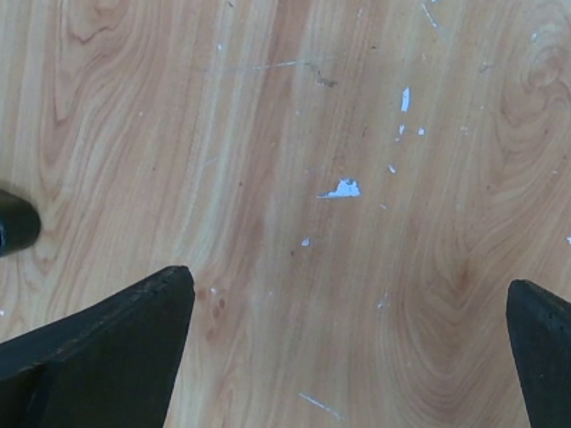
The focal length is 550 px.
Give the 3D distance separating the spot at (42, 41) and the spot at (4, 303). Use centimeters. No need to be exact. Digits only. 14
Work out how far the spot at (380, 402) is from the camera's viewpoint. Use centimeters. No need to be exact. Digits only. 22
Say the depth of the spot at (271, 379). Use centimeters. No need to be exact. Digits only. 24
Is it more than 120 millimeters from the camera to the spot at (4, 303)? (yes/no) yes
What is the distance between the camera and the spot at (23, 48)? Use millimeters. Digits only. 282
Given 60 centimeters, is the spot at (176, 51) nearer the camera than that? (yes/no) yes
